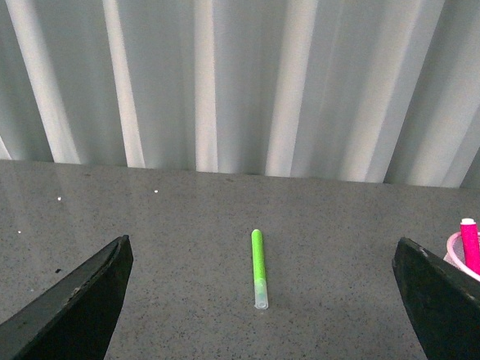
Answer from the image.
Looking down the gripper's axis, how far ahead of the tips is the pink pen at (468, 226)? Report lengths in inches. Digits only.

8.4

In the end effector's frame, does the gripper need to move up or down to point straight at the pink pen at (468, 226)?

down

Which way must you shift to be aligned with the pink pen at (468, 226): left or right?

right

